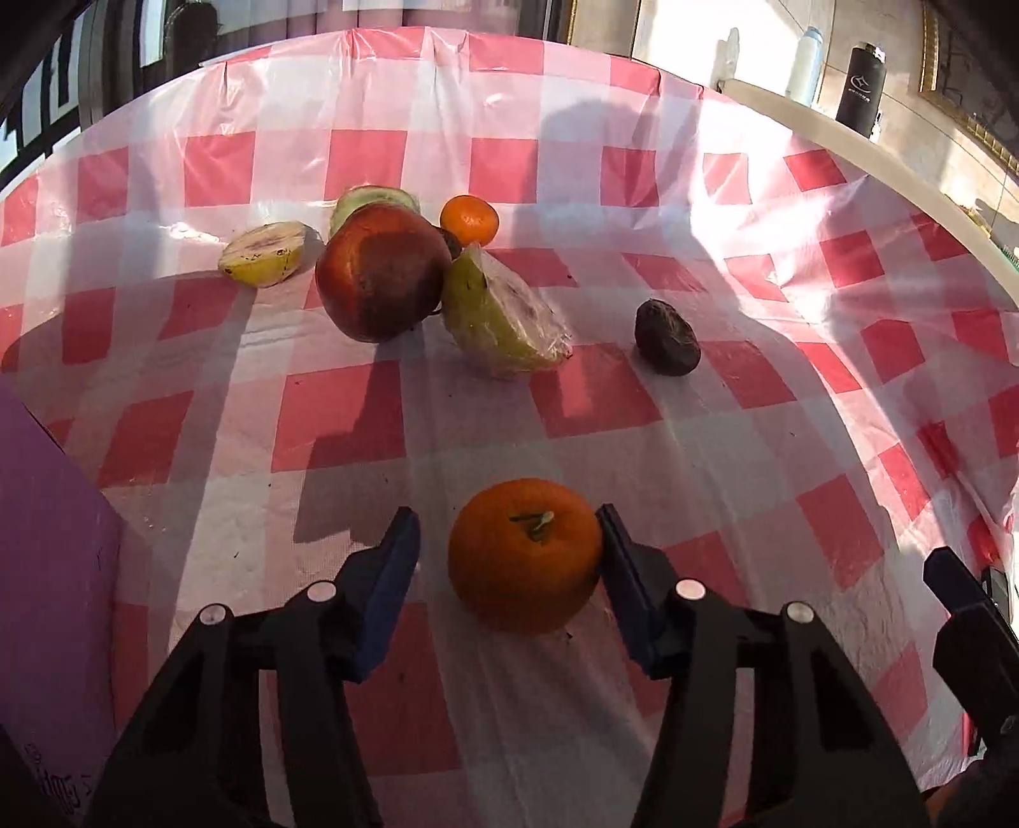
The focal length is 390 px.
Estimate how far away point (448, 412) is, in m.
0.162
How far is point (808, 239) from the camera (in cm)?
26.3
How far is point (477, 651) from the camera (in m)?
0.104
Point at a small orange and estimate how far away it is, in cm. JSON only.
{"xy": [525, 541], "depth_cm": 9.2}
